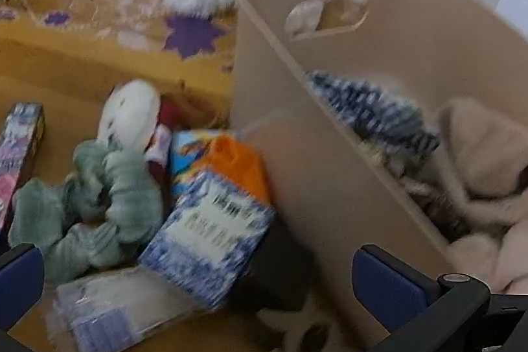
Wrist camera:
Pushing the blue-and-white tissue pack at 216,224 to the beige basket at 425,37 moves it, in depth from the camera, farther
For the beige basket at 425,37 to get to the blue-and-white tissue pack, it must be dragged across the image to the left.
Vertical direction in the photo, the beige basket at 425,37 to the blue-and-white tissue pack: down.
